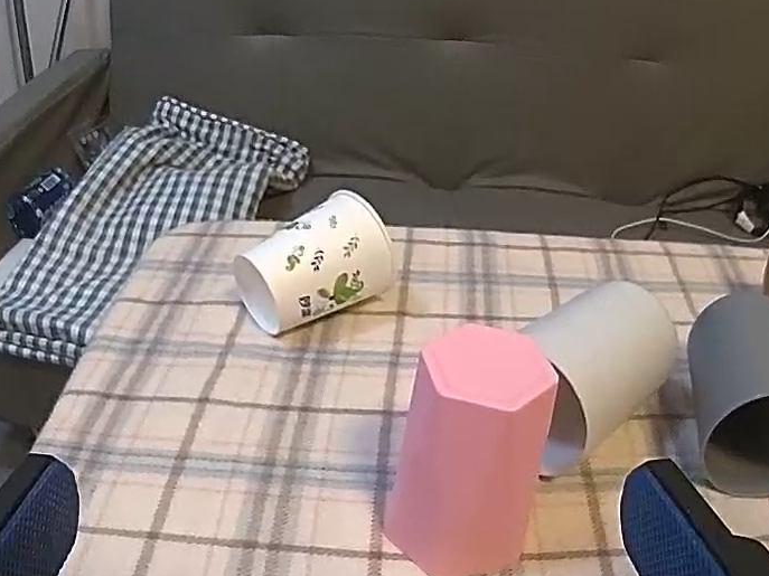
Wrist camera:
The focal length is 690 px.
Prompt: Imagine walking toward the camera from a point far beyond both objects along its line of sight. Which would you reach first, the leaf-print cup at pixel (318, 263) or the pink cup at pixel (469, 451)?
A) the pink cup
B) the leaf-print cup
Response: B) the leaf-print cup

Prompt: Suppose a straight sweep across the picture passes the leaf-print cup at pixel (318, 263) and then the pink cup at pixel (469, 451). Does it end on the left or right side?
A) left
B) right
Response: B) right

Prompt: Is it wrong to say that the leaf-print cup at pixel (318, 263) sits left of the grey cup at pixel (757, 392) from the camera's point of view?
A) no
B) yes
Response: A) no

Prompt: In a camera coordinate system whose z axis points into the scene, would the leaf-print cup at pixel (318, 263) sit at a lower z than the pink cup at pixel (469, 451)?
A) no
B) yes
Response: A) no

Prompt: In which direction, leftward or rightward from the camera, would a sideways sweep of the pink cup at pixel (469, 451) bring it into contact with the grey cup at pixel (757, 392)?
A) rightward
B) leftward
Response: A) rightward

